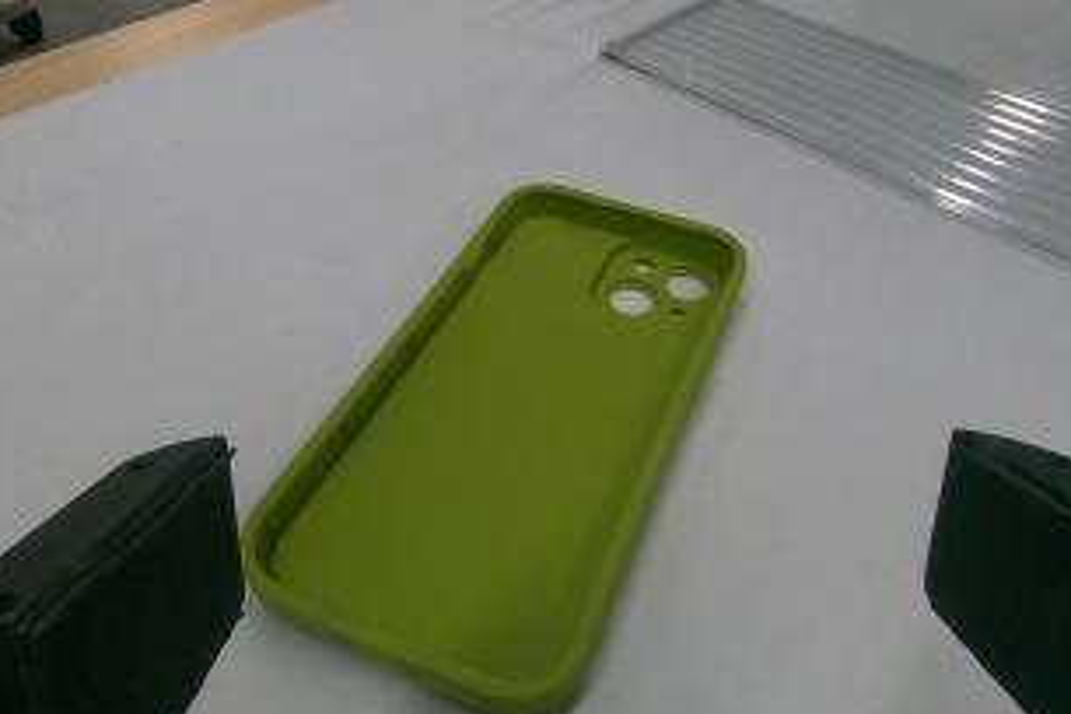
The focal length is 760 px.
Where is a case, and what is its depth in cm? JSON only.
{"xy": [498, 456], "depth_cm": 18.5}
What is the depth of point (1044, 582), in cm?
7.7
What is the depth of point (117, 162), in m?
0.270
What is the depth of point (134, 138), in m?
0.280
